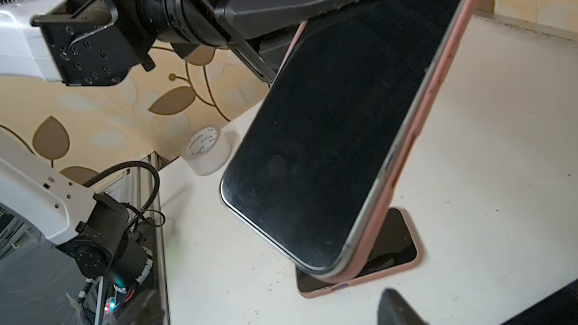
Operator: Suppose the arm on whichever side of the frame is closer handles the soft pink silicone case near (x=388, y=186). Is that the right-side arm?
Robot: yes
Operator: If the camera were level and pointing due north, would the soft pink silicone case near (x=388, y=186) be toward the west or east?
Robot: east
